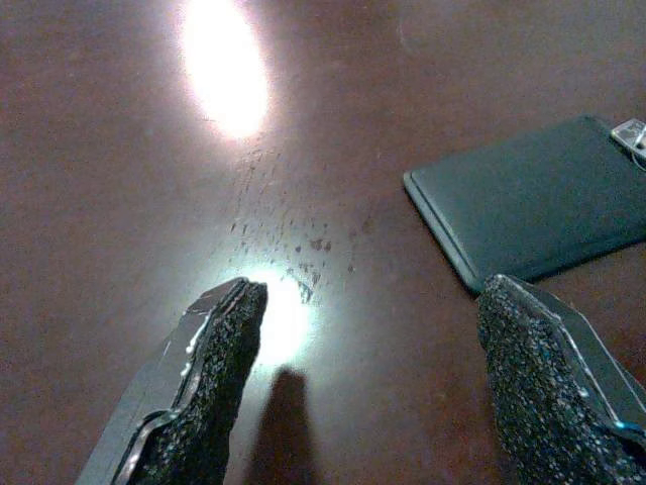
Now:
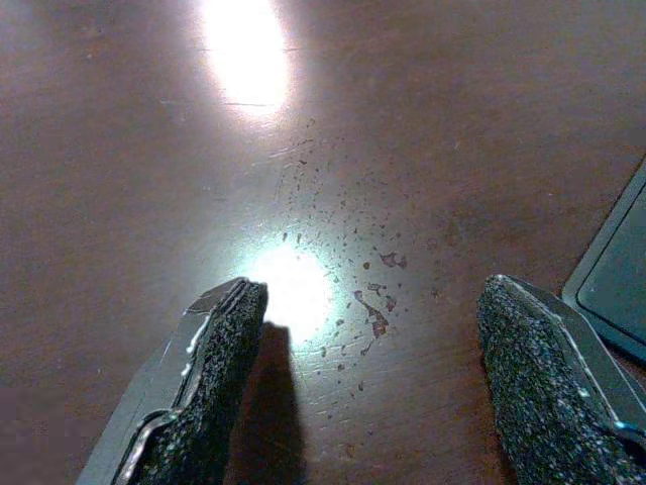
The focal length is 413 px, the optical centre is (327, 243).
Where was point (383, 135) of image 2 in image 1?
[320, 147]
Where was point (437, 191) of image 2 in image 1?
[360, 191]
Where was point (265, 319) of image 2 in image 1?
hidden
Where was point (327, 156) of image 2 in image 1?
[273, 163]
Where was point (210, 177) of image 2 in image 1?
[173, 179]
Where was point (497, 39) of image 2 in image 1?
[420, 71]
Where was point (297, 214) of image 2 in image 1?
[244, 209]
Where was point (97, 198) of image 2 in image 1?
[73, 196]
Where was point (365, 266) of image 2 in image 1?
[297, 249]
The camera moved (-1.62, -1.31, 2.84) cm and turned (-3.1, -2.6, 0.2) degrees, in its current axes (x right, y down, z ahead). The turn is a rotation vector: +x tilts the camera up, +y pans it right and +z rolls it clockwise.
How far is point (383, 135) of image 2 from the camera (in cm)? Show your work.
Match in image 1: (320, 147)
Lens distortion: small
Corrected for the turn = (320, 147) rotated by (3.1, 2.6, -0.2) degrees = (338, 123)
Parallax in x = 338 − 383 = -45 px
Pixels from centre = 338 − 327 = 11 px
Depth = (focal length × move right − pixels from centre × move ahead) ÷ parallax = (413 × (-1.62) − 11 × 2.84) ÷ (-45) = (-669.06 − 31.24) ÷ (-45) = -700.3 ÷ (-45) = 15.6 cm
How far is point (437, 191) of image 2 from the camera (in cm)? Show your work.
Match in image 1: (360, 191)
Lens distortion: small
Corrected for the turn = (360, 191) rotated by (3.1, 2.6, -0.2) degrees = (379, 168)
Parallax in x = 379 − 437 = -58 px
Pixels from centre = 379 − 327 = 52 px
Depth = (focal length × move right − pixels from centre × move ahead) ÷ parallax = (413 × (-1.62) − 52 × 2.84) ÷ (-58) = (-669.06 − 147.68) ÷ (-58) = -816.74 ÷ (-58) = 14.1 cm
